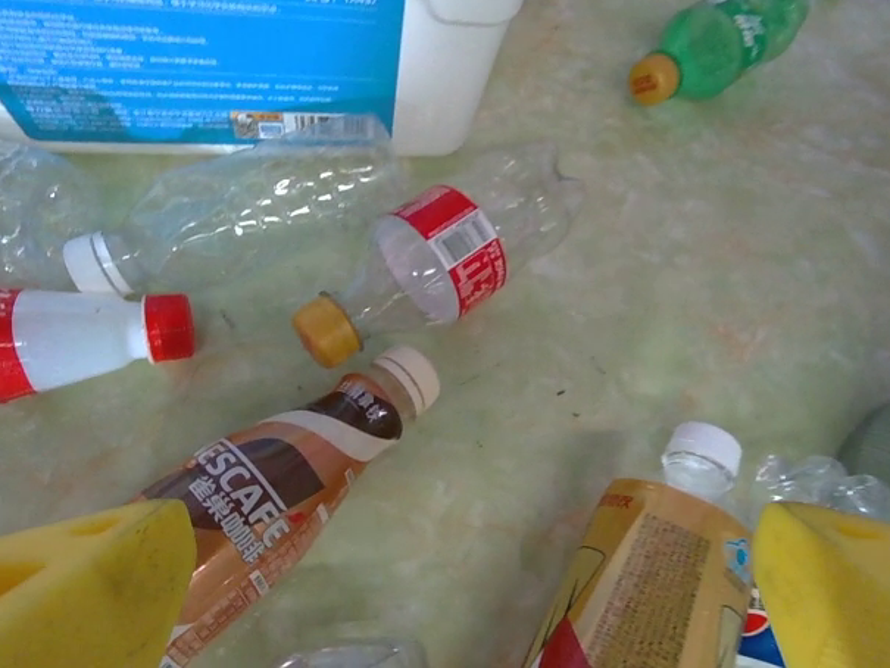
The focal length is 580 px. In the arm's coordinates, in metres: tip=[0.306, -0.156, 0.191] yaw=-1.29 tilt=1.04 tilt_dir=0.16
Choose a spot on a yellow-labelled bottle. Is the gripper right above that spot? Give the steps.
Yellow-labelled bottle: at (656, 580)
Spot straight below the gripper: (390, 582)
Gap right in the image ≈ 0.089 m
Gap up in the image ≈ -0.002 m
Image right, in the arm's axes = (cos(yaw), sin(yaw)) = (cos(-1.29), sin(-1.29)) = (0.277, -0.961)
Image up, in the arm's axes = (-sin(yaw), cos(yaw)) = (0.961, 0.277)
Move = gap right * image right + gap up * image up = 0.089 * (0.277, -0.961) + (-0.002) * (0.961, 0.277) = (0.023, -0.086) m
Goal = tip + move = (0.306, -0.156) + (0.023, -0.086) = (0.329, -0.242) m
Distance to move = sqrt(0.023^2 + (-0.086)^2) = 0.089 m
Lined up (within 0.02 m)? 0.089 >= 0.02, so no
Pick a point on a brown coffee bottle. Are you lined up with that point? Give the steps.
Brown coffee bottle: at (259, 499)
Spot straight below the gripper: (390, 582)
Gap right in the image ≈ -0.050 m
Gap up in the image ≈ 0.020 m
Image right, in the arm's axes = (cos(yaw), sin(yaw)) = (cos(-1.29), sin(-1.29)) = (0.277, -0.961)
Image up, in the arm's axes = (-sin(yaw), cos(yaw)) = (0.961, 0.277)
Move = gap right * image right + gap up * image up = -0.050 * (0.277, -0.961) + 0.020 * (0.961, 0.277) = (0.005, 0.054) m
Goal = tip + move = (0.306, -0.156) + (0.005, 0.054) = (0.311, -0.102) m
Distance to move = sqrt(0.005^2 + 0.054^2) = 0.054 m
Lined up (within 0.02 m)? 0.054 >= 0.02, so no
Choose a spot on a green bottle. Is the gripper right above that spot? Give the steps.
Green bottle: at (723, 36)
Spot straight below the gripper: (390, 582)
Gap right in the image ≈ 0.184 m
Gap up in the image ≈ 0.322 m
Image right, in the arm's axes = (cos(yaw), sin(yaw)) = (cos(-1.29), sin(-1.29)) = (0.277, -0.961)
Image up, in the arm's axes = (-sin(yaw), cos(yaw)) = (0.961, 0.277)
Move = gap right * image right + gap up * image up = 0.184 * (0.277, -0.961) + 0.322 * (0.961, 0.277) = (0.360, -0.088) m
Goal = tip + move = (0.306, -0.156) + (0.360, -0.088) = (0.666, -0.244) m
Distance to move = sqrt(0.360^2 + (-0.088)^2) = 0.371 m
Lined up (within 0.02 m)? 0.371 >= 0.02, so no
